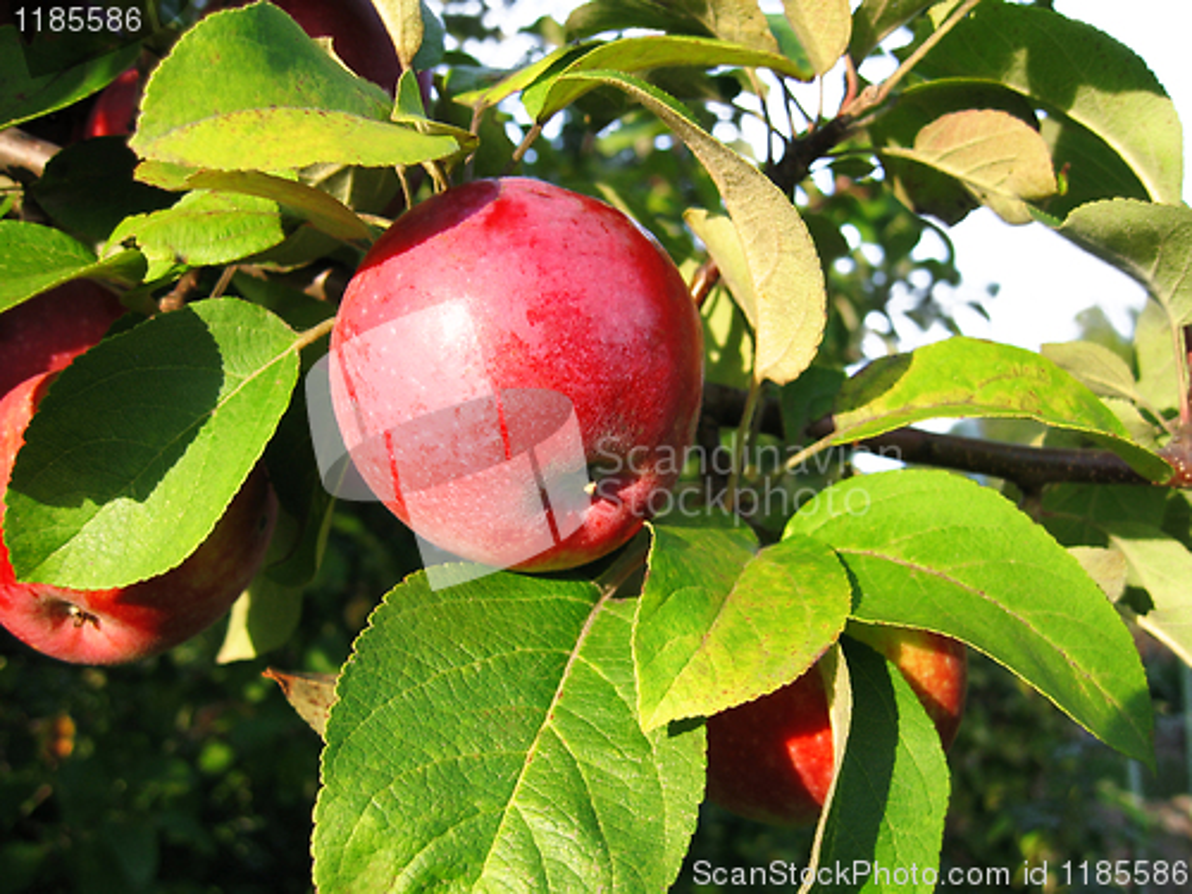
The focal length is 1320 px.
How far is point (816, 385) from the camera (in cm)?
32.5
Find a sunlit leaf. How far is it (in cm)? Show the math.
Position in the image: (988, 590)
Edge pixels: (835, 485), (1150, 704)
Size in the image = √((1150 − 835)² + (704 − 485)²) = 384 px
Actual size ≈ 7.0 cm
Depth = focal length × actual size / size in the image = 1320 × 7.0 / 384 = 24.1 cm
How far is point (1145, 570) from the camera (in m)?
0.336
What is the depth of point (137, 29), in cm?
29.9
